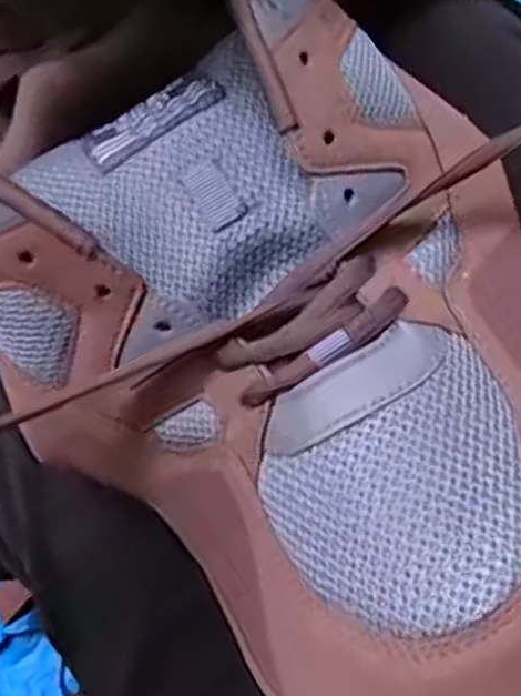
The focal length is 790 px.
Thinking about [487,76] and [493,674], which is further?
[487,76]

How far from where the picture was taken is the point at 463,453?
182mm

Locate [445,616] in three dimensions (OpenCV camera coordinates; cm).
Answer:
(3.9, 5.6, 16.7)

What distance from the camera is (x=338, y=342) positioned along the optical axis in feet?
0.628

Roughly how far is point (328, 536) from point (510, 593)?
41mm

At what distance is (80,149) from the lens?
0.234m

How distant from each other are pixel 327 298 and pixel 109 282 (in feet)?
0.185

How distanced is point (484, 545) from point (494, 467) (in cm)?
1.8

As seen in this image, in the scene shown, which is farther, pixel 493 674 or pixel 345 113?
pixel 345 113

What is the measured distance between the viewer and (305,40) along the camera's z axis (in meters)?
0.207

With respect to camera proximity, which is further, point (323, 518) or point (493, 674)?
point (323, 518)

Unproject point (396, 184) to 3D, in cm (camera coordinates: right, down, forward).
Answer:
(3.8, -4.6, 21.6)

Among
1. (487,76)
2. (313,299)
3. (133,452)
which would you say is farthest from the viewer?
(487,76)

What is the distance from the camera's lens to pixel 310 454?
0.191 metres

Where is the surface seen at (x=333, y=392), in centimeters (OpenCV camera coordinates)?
(1.8, 1.1, 19.1)

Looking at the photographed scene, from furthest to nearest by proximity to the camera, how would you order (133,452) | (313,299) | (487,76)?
(487,76) > (133,452) > (313,299)

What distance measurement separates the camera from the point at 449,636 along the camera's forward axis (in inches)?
6.52

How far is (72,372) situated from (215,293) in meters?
0.047

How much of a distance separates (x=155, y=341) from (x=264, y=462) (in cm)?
4.4

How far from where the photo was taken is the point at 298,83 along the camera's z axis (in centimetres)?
20.3

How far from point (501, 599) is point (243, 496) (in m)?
0.070

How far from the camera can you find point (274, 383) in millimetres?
196

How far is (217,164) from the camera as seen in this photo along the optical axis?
0.217m
